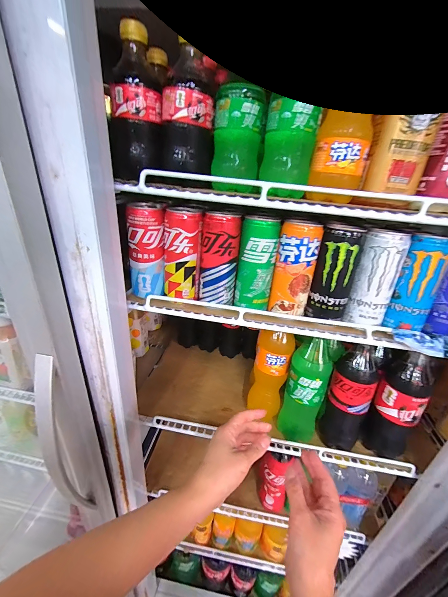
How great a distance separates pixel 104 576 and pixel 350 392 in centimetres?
40.4

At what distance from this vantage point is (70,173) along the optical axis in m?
0.265

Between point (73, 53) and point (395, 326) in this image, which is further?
point (395, 326)

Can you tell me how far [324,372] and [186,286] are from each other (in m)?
0.285

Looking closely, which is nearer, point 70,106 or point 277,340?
point 70,106

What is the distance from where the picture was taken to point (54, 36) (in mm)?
213

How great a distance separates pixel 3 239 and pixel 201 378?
0.500 m

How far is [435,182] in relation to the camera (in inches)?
11.60

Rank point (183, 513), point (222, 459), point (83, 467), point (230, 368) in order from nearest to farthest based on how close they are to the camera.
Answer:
point (183, 513), point (222, 459), point (83, 467), point (230, 368)

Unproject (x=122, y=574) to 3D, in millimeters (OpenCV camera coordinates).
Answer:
(-100, 270, 246)

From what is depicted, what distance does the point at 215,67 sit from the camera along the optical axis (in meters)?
0.343

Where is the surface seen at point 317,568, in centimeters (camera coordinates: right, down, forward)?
(9.9, 28.6, 26.5)

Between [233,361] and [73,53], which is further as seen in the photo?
[233,361]

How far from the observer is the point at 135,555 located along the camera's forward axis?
255 mm

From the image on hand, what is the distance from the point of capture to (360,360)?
1.421 feet

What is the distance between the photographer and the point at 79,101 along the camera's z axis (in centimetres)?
23.6

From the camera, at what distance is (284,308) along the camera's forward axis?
1.241ft

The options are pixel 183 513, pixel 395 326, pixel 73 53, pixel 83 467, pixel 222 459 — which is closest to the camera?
pixel 73 53

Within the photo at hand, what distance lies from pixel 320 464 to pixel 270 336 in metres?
0.215

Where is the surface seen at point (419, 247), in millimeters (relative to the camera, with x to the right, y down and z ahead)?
(259, -68, 333)

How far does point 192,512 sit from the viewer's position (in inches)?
11.23

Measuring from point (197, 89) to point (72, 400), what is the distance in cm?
46.0

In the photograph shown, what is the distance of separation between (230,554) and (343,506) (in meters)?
0.395
